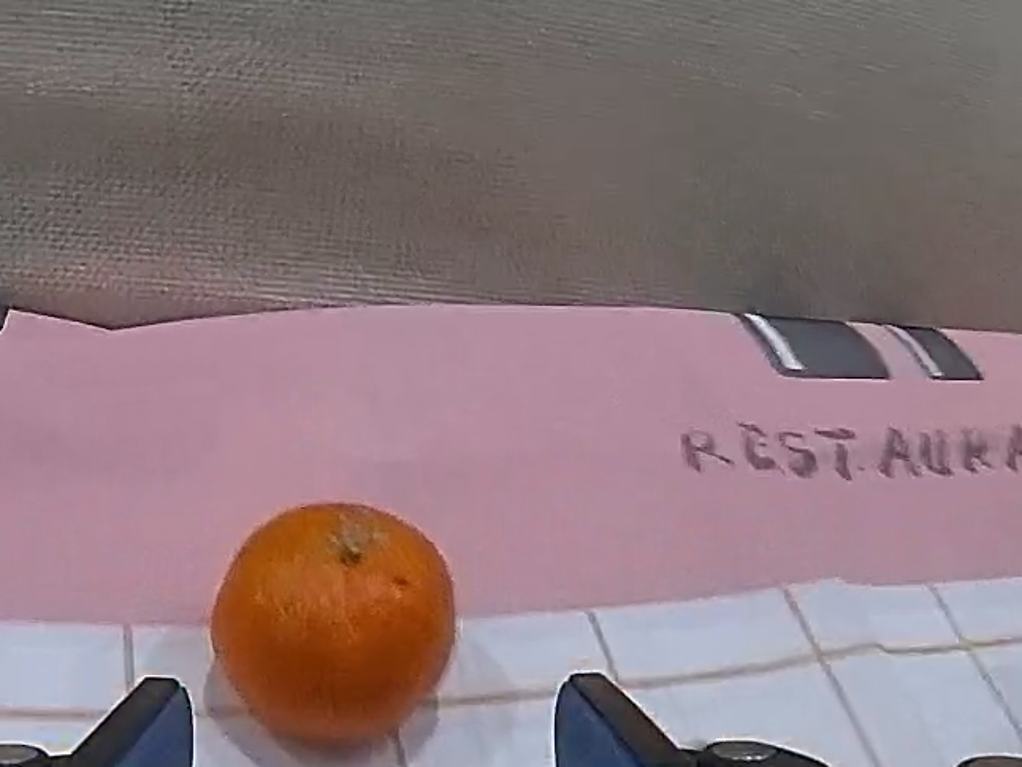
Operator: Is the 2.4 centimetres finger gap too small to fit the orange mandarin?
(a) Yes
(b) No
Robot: a
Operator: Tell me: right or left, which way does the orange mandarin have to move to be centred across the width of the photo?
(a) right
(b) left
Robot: a
